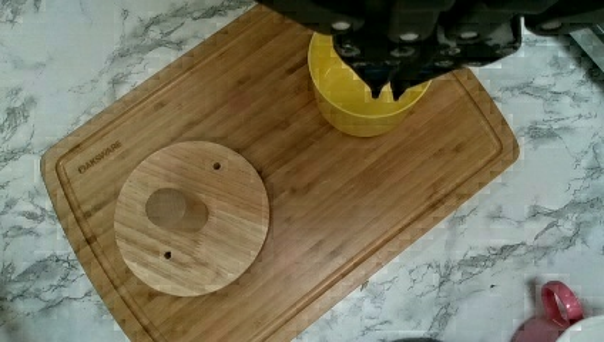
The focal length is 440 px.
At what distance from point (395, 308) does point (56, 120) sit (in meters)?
0.406

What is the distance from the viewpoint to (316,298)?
0.414 meters

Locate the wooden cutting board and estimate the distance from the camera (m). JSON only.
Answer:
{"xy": [342, 207], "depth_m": 0.430}

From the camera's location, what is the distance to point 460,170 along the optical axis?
438mm

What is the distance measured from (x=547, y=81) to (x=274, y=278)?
350mm

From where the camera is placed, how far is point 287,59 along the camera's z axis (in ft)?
1.524

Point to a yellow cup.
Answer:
(349, 107)

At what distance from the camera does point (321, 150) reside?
1.449ft

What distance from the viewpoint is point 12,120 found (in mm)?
482

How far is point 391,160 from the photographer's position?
0.440 meters

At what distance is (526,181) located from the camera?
0.445 m

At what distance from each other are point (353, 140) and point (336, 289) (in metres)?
0.147

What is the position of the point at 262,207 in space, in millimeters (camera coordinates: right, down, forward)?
(-42, 38, 404)

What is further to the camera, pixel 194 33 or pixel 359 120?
pixel 194 33

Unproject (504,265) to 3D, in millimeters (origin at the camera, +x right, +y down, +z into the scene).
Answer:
(191, 97, 429)

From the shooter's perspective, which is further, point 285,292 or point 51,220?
point 51,220

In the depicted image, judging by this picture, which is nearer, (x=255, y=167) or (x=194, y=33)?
(x=255, y=167)

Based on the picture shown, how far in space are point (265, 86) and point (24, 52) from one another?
0.931 feet

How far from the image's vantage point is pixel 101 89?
482mm
